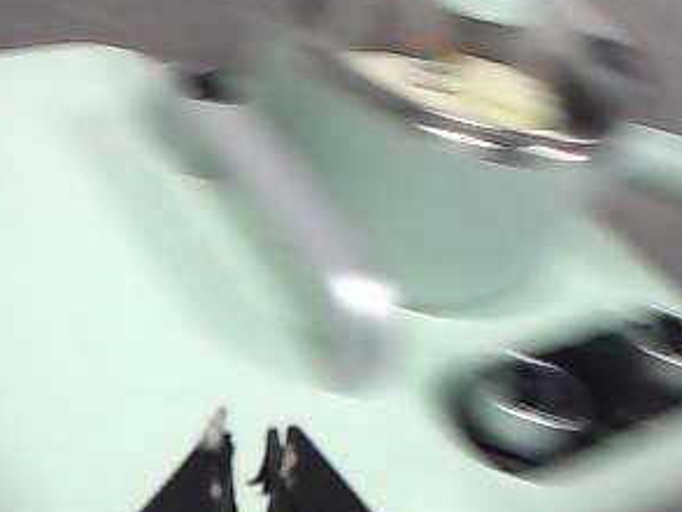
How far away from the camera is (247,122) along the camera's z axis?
1.206 ft

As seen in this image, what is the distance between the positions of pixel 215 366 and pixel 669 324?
208 mm

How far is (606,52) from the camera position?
17.92 inches

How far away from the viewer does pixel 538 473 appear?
385mm

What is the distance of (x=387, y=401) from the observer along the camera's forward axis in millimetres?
346

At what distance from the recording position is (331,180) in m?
0.400

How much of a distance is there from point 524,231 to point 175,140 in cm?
13.7

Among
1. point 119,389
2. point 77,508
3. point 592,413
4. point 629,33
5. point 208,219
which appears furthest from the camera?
point 629,33

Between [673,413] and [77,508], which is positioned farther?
[673,413]

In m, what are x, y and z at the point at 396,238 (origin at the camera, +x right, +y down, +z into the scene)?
(0.021, -0.007, 0.404)

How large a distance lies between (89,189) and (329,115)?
9.2cm

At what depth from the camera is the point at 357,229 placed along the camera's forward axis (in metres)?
0.407

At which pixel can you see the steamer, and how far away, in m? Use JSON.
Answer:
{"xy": [434, 152], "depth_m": 0.375}

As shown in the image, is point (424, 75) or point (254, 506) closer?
point (254, 506)

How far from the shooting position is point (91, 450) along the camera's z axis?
0.300 meters

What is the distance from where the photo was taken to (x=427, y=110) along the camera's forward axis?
0.368 meters

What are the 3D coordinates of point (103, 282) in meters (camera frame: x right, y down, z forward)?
(-0.079, 0.009, 0.346)

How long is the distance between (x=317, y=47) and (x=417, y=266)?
93 millimetres
